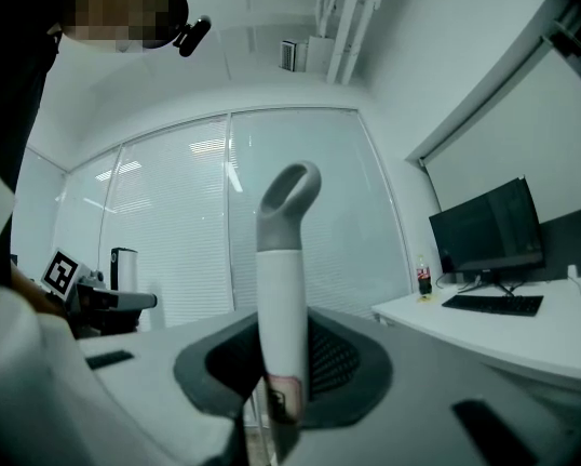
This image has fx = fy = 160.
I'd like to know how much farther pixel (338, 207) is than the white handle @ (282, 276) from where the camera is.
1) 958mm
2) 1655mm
1) 958mm
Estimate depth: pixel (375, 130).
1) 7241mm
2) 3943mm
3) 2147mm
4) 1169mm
4) 1169mm
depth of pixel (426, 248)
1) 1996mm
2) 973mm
2) 973mm
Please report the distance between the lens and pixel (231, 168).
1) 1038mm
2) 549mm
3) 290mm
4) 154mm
1) 1038mm
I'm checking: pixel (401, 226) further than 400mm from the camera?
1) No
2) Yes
2) Yes
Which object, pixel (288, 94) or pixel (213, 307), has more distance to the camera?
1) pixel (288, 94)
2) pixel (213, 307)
1) pixel (288, 94)
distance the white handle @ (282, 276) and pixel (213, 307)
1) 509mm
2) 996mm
2) 996mm
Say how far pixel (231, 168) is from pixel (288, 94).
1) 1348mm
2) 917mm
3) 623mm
2) 917mm
